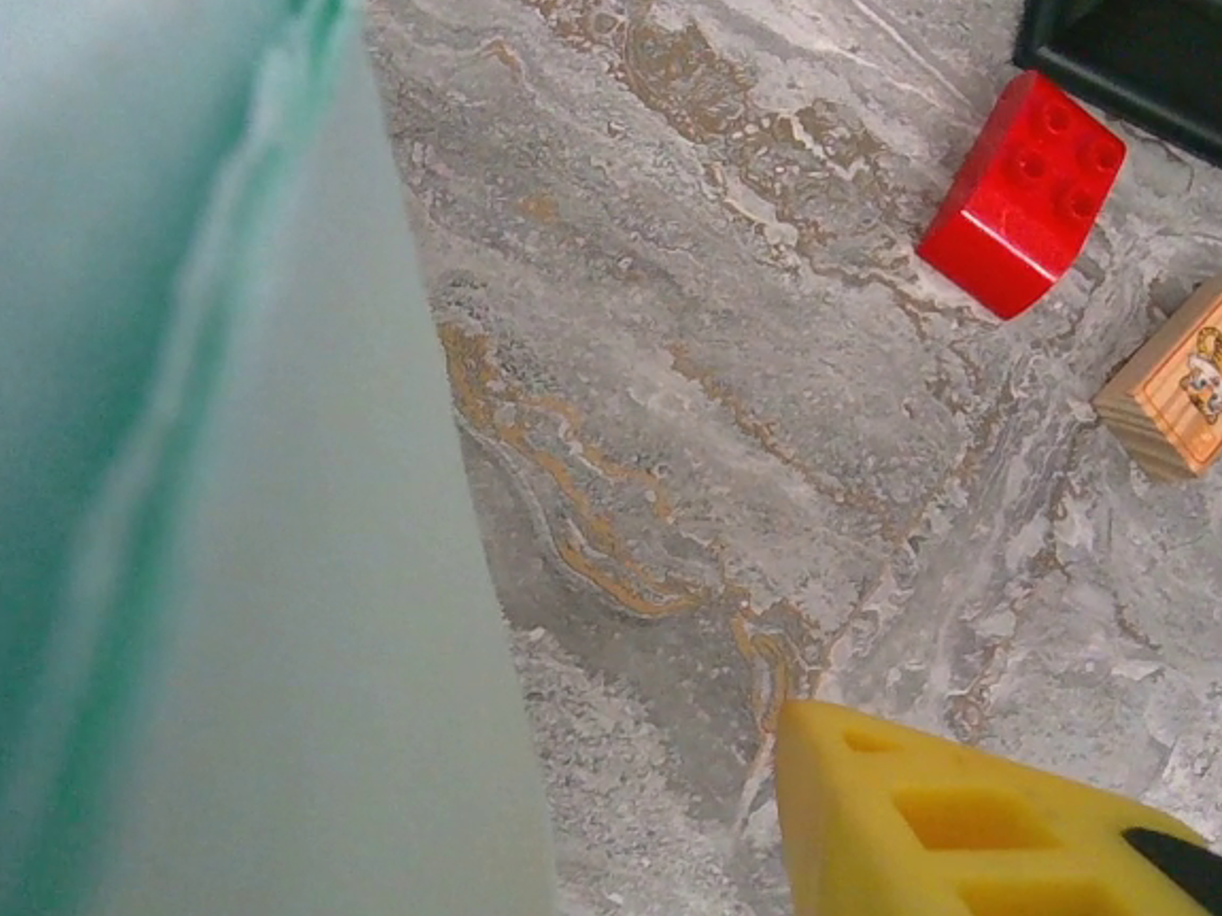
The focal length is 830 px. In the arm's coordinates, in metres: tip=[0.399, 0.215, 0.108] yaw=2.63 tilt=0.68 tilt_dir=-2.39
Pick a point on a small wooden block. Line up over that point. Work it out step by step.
Small wooden block: at (1203, 372)
Spot straight below the gripper: (540, 680)
Gap right in the image: about 0.174 m
Gap up in the image: about 0.071 m
Image right, in the arm's axes = (cos(yaw), sin(yaw)) = (cos(2.63), sin(2.63)) = (-0.872, 0.490)
Image up, in the arm's axes = (-sin(yaw), cos(yaw)) = (-0.490, -0.872)
Move = gap right * image right + gap up * image up = 0.174 * (-0.872, 0.490) + 0.071 * (-0.490, -0.872) = (-0.187, 0.023) m
Goal = tip + move = (0.399, 0.215) + (-0.187, 0.023) = (0.212, 0.238) m
Length of the move = sqrt((-0.187)^2 + 0.023^2) = 0.188 m
Lined up to begin with (within 0.02 m)? 0.188 >= 0.02, so no
